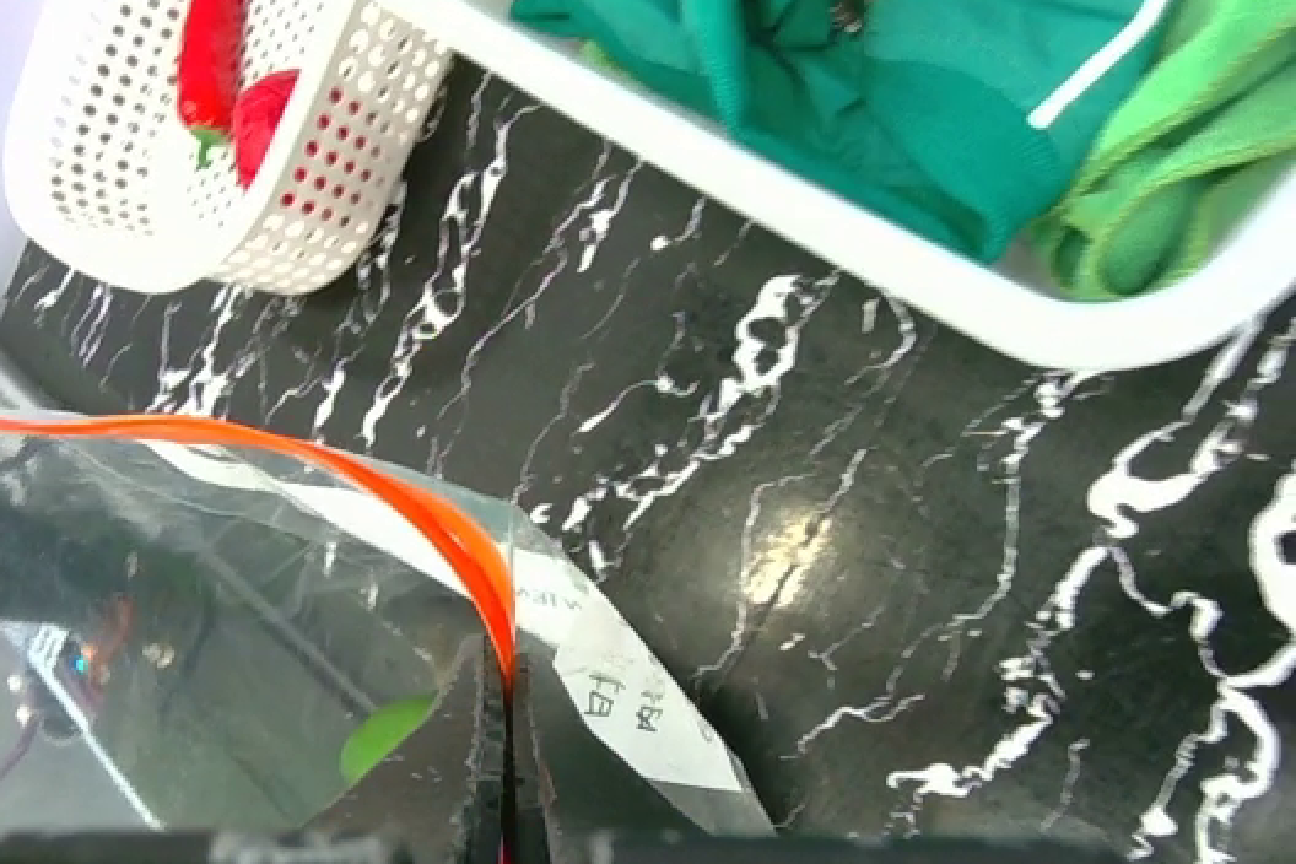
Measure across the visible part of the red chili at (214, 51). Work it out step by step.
Physical size ≈ 3.1 cm
Edges: (182, 46), (240, 56)
Apparent size = sqrt((240 - 182)^2 + (56 - 46)^2) = 59 px
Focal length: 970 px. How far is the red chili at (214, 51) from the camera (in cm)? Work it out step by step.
Depth = focal length * physical size / apparent size = 970 * 3.1 / 59 = 51.0 cm
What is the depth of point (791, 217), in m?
0.23
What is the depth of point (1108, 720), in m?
0.27
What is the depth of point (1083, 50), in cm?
23.8
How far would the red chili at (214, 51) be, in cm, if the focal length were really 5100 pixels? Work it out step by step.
Depth = focal length * physical size / apparent size = 5100 * 3.1 / 59 = 268.0 cm
